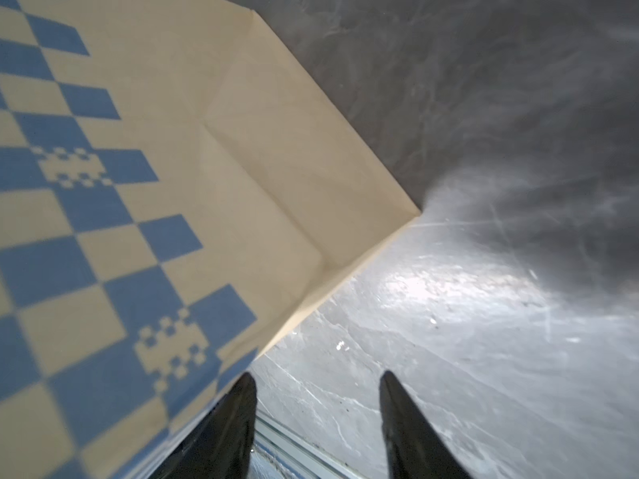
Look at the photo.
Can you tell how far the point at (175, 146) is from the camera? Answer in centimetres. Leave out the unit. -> 9.6
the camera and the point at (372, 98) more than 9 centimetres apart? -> yes
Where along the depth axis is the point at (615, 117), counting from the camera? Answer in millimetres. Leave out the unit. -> 80
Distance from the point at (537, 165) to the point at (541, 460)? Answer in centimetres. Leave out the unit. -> 13.2
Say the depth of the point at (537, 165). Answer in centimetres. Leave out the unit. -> 9.6
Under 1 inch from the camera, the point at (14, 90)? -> no
